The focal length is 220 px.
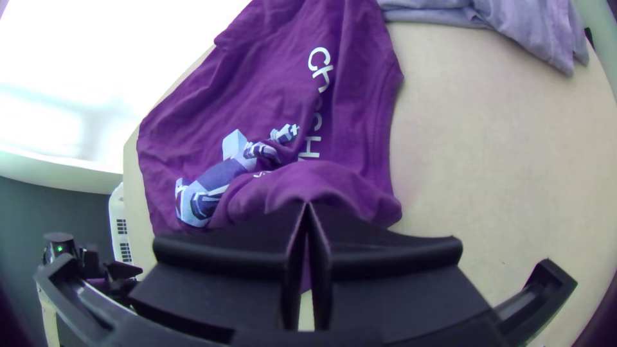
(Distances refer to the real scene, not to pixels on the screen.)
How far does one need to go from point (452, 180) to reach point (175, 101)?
48.4cm

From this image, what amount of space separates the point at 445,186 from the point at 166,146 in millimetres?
475

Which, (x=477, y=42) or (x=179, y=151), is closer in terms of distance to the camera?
(x=477, y=42)

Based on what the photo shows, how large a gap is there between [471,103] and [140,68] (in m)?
0.64

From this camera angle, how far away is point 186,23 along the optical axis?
1.156 feet

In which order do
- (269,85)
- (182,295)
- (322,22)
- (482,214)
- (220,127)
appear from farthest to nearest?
1. (220,127)
2. (269,85)
3. (322,22)
4. (482,214)
5. (182,295)

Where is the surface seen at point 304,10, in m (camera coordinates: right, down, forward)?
(-0.007, -0.189, 0.263)

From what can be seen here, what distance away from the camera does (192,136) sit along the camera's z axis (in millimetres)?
352

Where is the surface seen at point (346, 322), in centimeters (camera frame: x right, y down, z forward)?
(0.6, 2.9, 2.8)

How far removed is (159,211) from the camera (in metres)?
0.36

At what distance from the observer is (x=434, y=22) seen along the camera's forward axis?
19.1 cm

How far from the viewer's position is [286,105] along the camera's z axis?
10.17 inches

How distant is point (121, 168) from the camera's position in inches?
32.84

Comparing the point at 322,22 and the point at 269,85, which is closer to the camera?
the point at 322,22

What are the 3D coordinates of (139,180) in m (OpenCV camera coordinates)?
(-0.480, 0.094, 0.486)

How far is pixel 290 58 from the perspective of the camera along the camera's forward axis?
26.6 centimetres

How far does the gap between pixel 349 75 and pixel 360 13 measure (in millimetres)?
80

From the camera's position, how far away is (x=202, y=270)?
3.6 centimetres

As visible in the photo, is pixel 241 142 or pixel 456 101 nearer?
pixel 456 101

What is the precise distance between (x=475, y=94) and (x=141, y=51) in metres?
0.60

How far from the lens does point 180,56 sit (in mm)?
425

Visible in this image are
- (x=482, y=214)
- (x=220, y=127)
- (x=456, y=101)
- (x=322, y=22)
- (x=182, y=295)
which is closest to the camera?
(x=182, y=295)

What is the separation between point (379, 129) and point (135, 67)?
1.835ft
